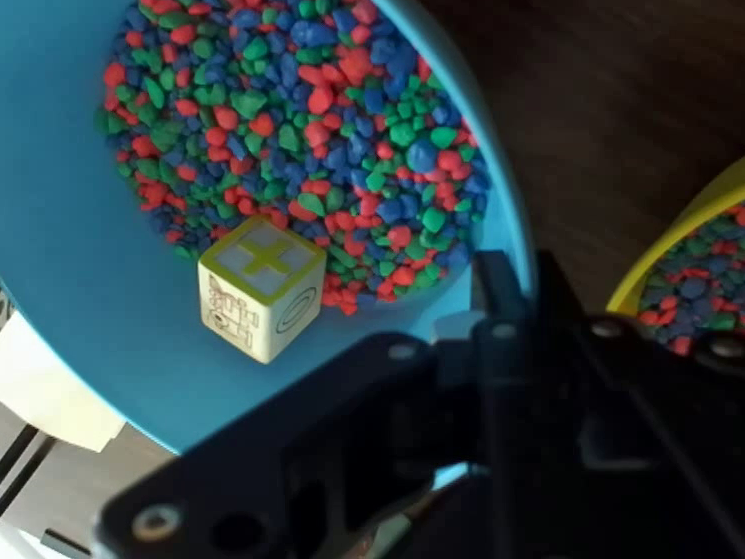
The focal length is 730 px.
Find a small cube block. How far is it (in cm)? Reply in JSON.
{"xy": [261, 287], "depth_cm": 23.2}
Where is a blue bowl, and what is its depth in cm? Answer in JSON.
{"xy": [42, 110], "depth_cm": 23.0}
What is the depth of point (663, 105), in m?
0.249
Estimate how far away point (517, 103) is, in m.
0.263
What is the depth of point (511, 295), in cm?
14.5
